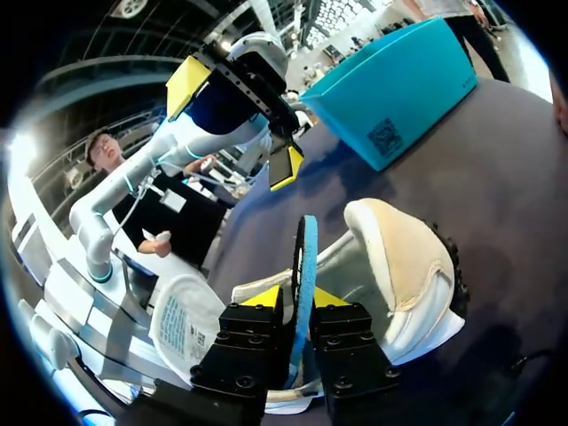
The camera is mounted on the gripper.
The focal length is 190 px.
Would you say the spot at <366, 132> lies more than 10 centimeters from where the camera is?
Yes
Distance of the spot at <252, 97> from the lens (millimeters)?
Approximately 152 millimeters
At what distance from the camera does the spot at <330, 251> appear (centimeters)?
Approximately 12.4 centimeters
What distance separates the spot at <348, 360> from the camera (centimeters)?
Approximately 5.2 centimeters
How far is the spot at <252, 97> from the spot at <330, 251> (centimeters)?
Approximately 15.9 centimeters
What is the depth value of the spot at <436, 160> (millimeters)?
Approximately 180 millimeters
